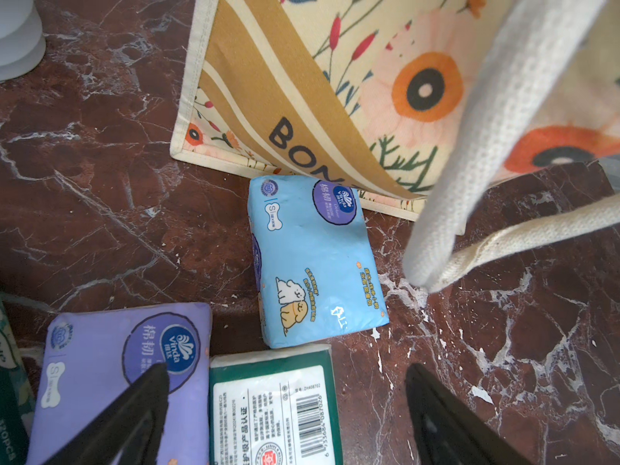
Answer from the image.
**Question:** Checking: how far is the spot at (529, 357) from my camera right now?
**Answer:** Approximately 13.0 in.

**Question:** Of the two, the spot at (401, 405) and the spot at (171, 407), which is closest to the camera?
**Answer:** The spot at (171, 407).

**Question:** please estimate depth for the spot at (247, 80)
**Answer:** Approximately 6.4 in.

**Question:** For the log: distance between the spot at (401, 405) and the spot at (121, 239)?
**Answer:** Approximately 11.9 in.

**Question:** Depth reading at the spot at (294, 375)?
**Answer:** Approximately 7.2 in.

